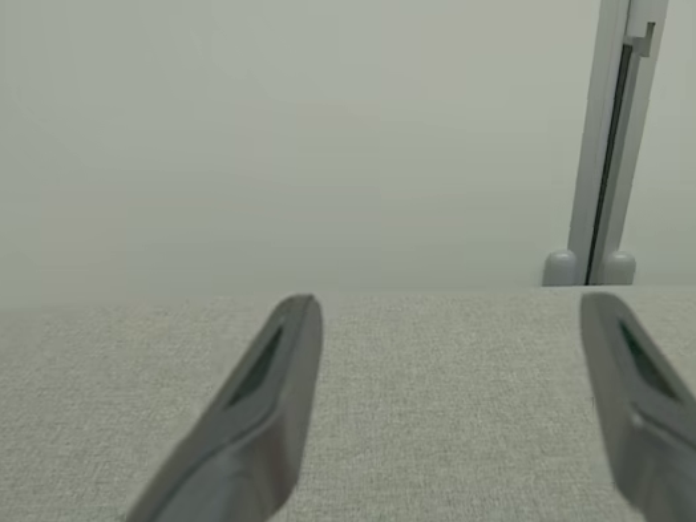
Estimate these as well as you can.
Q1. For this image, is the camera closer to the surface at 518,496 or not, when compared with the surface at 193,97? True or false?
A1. True

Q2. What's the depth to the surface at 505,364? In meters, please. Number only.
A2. 0.349

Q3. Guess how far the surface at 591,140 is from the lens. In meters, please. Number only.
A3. 0.704

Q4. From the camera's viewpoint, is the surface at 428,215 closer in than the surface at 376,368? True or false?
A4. False

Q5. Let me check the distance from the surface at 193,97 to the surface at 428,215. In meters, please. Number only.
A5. 0.281

